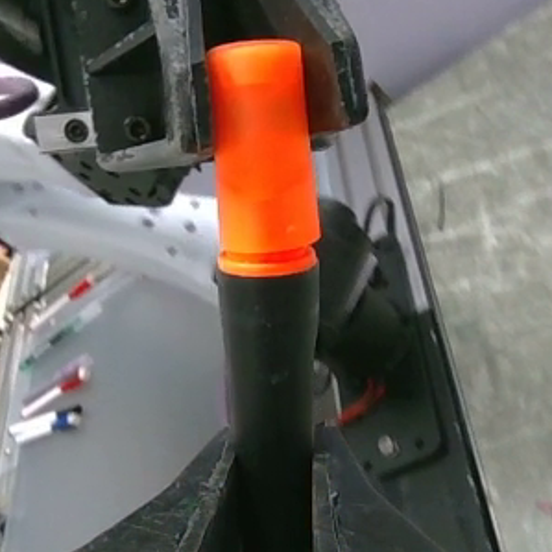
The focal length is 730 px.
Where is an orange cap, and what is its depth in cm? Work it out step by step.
Location: (257, 152)
Edges: (256, 41), (271, 275)
Size in the image = sqrt((271 - 256)**2 + (275 - 41)**2) = 234 px
Physical size ~ 3.3 cm
Distance = focal length * physical size / size in the image = 730 * 3.3 / 234 = 10.3 cm
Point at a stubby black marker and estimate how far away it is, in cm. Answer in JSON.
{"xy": [274, 429], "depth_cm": 12.0}
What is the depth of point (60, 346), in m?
0.85
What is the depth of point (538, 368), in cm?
44.9
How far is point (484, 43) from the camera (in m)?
0.63
